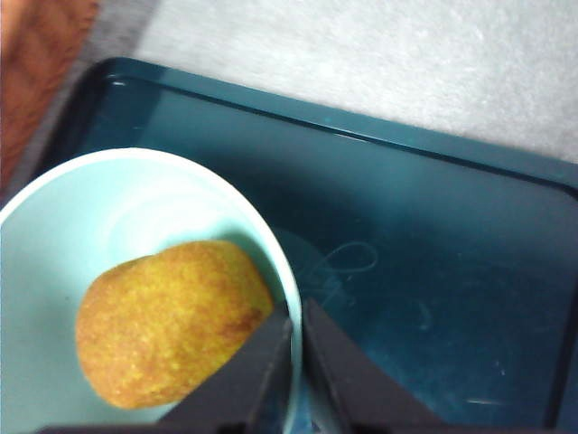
(1) Next, the distance between the golden oval fruit located at (167, 320) and the bowl located at (54, 235).
Solution: Approx. 2.4 in.
(2) Next, the distance between point (452, 239) and point (84, 20).
Solution: Approx. 8.9 in.
(3) Next, the distance between point (491, 241) and point (107, 189).
Solution: Approx. 5.9 in.
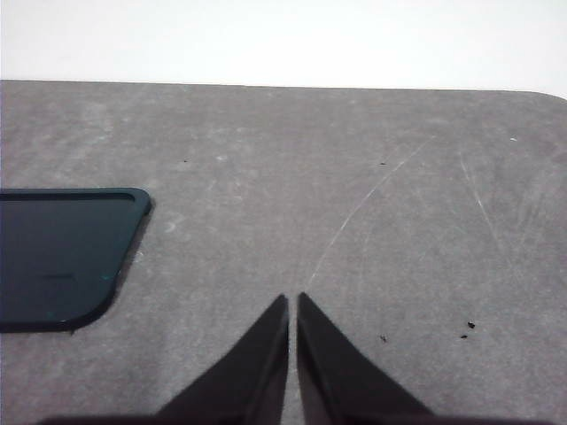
(4) Next, the distance between point (182, 397) and the black plate located at (62, 257).
Solution: Approx. 10.8 in.
(5) Next, the distance between point (168, 157) and point (15, 397).
Solution: Approx. 11.4 in.
(6) Next, the distance between point (421, 184) and point (171, 292).
Solution: Approx. 10.8 in.
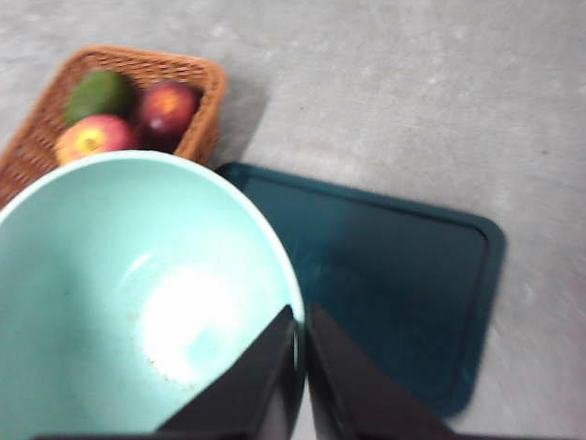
(7) Next, the distance between the green fruit located at (100, 93) and point (548, 424).
Solution: Approx. 17.8 in.
(8) Next, the distance between point (535, 217) and point (163, 134).
Solution: Approx. 12.7 in.
(9) Next, the distance between point (220, 231) and point (207, 300).
Solution: Approx. 1.3 in.
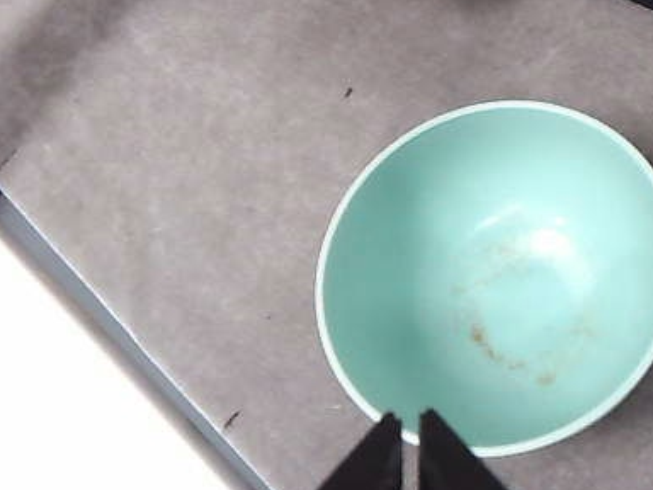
(10) Next, the distance between point (94, 165) and the bowl located at (499, 273).
Solution: Approx. 9.1 in.
(11) Next, the distance between point (499, 22) and point (405, 58).
Solution: Approx. 1.8 in.
(12) Next, the distance between point (420, 249) and point (65, 211).
Solution: Approx. 8.2 in.
